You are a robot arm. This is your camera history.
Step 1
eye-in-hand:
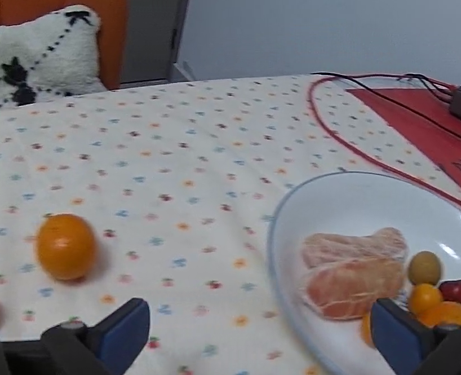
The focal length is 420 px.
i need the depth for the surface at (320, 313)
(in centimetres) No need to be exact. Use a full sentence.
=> The distance from the camera to the surface at (320, 313) comes out to 24 cm.
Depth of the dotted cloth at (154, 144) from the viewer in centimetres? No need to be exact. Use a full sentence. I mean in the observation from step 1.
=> The dotted cloth at (154, 144) is at a depth of 37 cm.
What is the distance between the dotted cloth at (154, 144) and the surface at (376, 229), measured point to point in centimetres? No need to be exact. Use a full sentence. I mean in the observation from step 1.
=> As the crow flies, the dotted cloth at (154, 144) to the surface at (376, 229) is 20 cm.
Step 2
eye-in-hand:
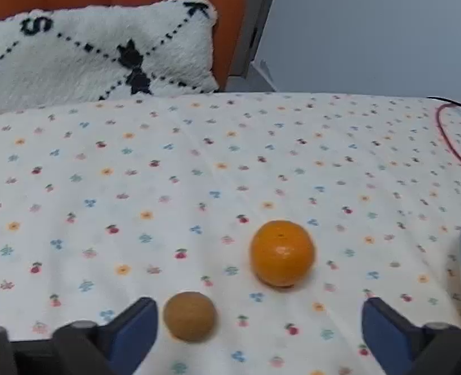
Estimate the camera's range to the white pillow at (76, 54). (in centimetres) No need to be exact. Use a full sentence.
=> The z-distance from the camera to the white pillow at (76, 54) is 58 cm.
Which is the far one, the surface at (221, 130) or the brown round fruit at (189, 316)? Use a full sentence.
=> Comparing how far the surface at (221, 130) and the brown round fruit at (189, 316) are from the camera, the farther is the surface at (221, 130).
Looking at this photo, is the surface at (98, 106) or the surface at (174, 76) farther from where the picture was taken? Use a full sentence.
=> Looking at the surface at (98, 106) and the surface at (174, 76), the one further back is the surface at (174, 76).
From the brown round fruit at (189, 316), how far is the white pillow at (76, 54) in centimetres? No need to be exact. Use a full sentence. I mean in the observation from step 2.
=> The distance from the brown round fruit at (189, 316) to the white pillow at (76, 54) is 51 cm.
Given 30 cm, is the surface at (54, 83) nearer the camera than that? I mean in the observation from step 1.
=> Nope
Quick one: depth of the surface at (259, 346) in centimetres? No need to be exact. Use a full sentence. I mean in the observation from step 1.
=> Seen from the camera, the surface at (259, 346) lies at a depth of 23 cm.
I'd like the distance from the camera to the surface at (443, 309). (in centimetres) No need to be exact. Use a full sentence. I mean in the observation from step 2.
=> Relative to the camera, the surface at (443, 309) sits at a depth of 26 cm.
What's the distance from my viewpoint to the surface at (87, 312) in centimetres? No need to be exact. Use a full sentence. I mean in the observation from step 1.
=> The range from the camera to the surface at (87, 312) is 23 cm.
